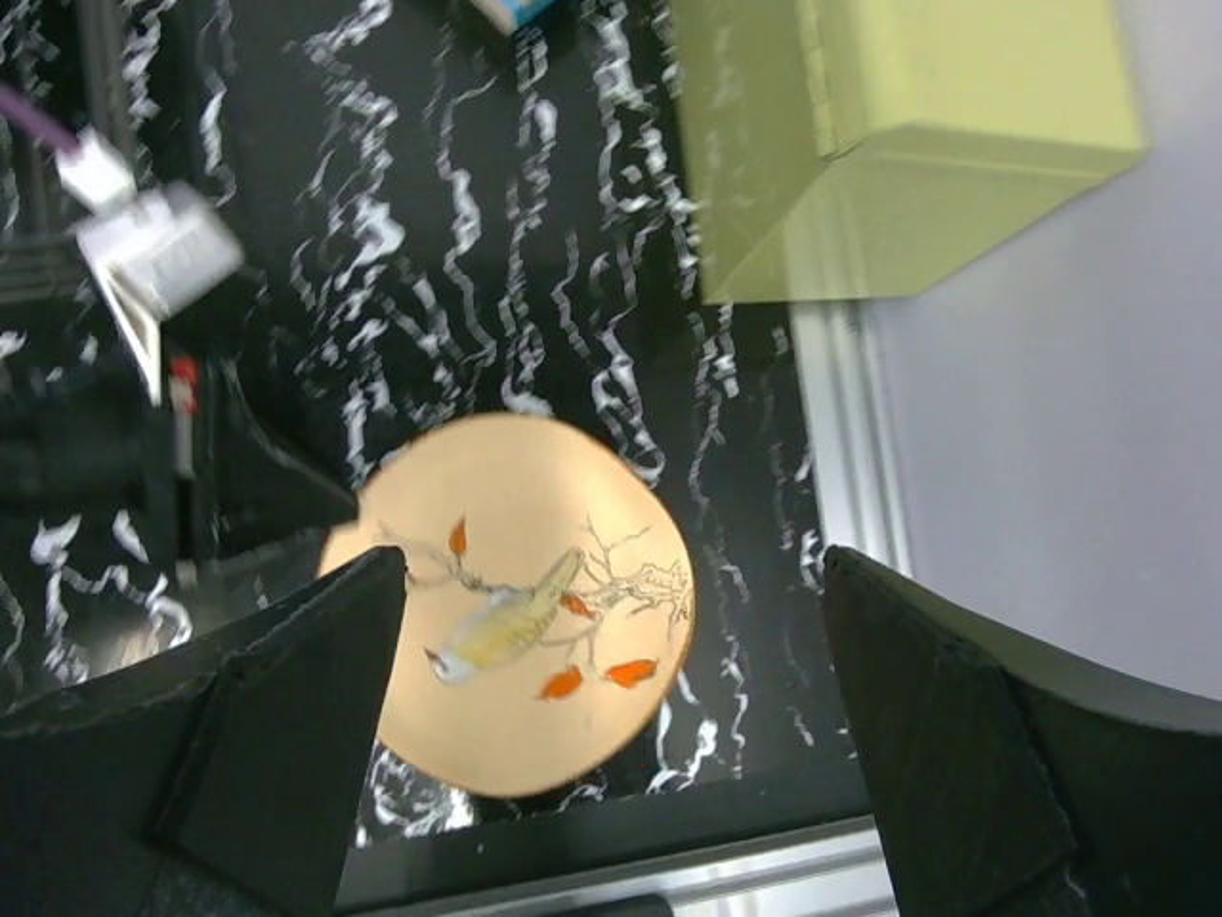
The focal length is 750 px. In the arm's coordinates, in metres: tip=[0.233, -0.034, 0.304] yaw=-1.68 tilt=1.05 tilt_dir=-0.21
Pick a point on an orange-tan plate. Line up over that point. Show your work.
Orange-tan plate: pixel (545, 635)
Spot straight below the gripper: (526, 585)
Gap right in the image ≈ 0.011 m
Gap up in the image ≈ -0.028 m
Image right, in the arm's axes = (cos(yaw), sin(yaw)) = (cos(-1.68), sin(-1.68)) = (-0.109, -0.994)
Image up, in the arm's axes = (-sin(yaw), cos(yaw)) = (0.994, -0.109)
Move = gap right × image right + gap up × image up = 0.011 × (-0.109, -0.994) + (-0.028) × (0.994, -0.109) = (-0.029, -0.008) m
New position = tip + move = (0.233, -0.034) + (-0.029, -0.008) = (0.204, -0.042) m
Distance to move = √((-0.029)² + (-0.008)²) = 0.030 m
Already lined up (within 0.02 m)? 0.030 ≥ 0.02, so no
